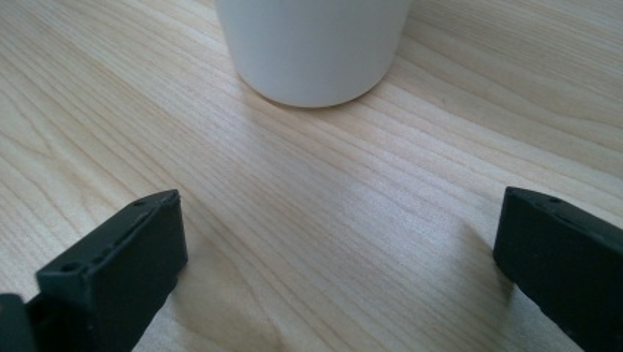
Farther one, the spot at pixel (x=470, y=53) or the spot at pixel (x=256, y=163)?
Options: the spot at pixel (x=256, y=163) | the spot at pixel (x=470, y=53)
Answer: the spot at pixel (x=470, y=53)
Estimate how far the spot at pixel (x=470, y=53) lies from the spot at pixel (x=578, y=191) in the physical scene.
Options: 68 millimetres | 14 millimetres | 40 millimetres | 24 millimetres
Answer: 68 millimetres
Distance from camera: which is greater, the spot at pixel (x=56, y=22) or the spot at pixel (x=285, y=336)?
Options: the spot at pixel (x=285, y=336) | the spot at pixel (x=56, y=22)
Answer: the spot at pixel (x=56, y=22)
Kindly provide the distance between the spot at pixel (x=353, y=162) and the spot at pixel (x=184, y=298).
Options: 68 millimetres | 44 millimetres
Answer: 68 millimetres
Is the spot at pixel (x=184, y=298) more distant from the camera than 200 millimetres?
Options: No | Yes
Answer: No
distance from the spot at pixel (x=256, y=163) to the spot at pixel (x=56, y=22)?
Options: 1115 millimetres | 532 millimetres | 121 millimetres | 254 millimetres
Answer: 121 millimetres
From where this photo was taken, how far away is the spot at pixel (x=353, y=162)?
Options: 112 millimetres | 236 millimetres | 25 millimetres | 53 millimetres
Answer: 112 millimetres
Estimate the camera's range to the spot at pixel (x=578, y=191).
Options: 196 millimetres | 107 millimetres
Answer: 107 millimetres
